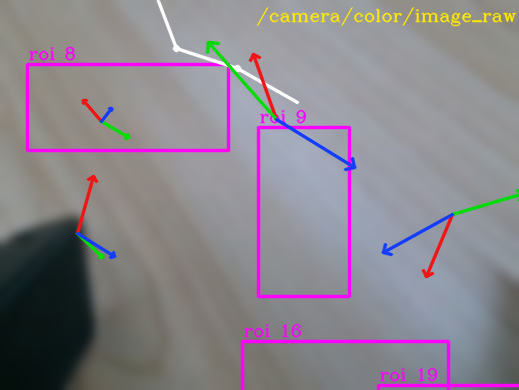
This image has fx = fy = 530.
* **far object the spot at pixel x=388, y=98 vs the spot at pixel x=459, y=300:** The spot at pixel x=388, y=98.
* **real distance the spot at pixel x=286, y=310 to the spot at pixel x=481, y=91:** 3 inches.
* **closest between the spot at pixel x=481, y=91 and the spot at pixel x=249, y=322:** The spot at pixel x=249, y=322.
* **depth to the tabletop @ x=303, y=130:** 5 inches.
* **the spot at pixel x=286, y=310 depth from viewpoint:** 4 inches.
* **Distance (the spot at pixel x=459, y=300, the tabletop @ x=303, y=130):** 2 inches.
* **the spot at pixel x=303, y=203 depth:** 4 inches.
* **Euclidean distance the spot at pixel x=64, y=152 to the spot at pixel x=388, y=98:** 3 inches.
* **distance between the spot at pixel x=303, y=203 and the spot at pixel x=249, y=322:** 1 inch.
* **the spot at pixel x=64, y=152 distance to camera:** 5 inches.
